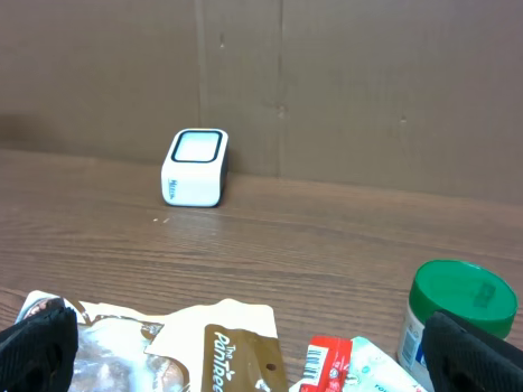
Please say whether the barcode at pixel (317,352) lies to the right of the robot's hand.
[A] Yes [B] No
[A]
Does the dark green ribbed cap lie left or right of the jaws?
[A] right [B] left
[A]
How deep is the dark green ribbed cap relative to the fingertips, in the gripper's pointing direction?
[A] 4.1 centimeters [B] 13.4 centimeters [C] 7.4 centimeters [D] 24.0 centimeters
[B]
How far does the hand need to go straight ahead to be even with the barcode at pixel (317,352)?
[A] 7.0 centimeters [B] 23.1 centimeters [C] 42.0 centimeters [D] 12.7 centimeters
[D]
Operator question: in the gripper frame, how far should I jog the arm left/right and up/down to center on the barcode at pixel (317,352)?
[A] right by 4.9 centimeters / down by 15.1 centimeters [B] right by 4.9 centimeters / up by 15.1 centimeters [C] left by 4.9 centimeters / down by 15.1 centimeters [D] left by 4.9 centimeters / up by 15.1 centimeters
[A]
